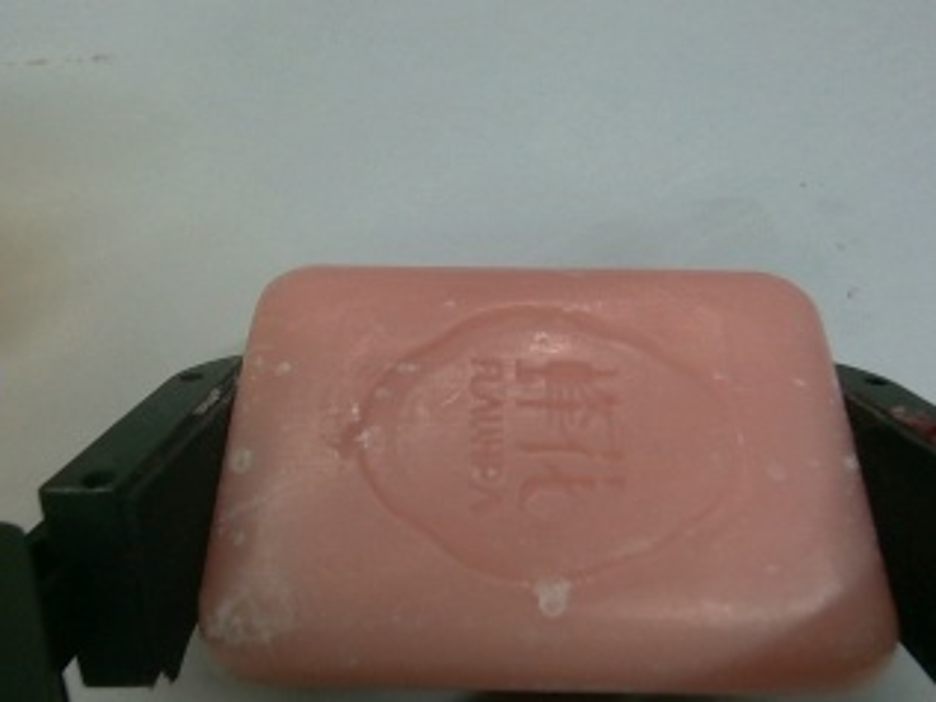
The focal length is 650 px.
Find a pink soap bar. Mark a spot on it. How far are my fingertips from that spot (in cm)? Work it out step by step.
Where the fingertips would meet: at (511, 398), depth ≈ 11.4 cm
Pink soap bar: at (540, 502), depth ≈ 7.0 cm
Ahead = object depth − fingertip depth = 7.0 − 11.4 = -4.4 cm
Right of the fingertips ≈ 0.0 cm
Down from the fingertips ≈ 0.8 cm
Distance = √(ahead² + right² + down²) = √((-4.4)² + 0.0² + 0.8²) = 4.5 cm
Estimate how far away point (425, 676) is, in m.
0.066
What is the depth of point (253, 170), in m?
0.133
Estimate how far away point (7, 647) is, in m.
0.050
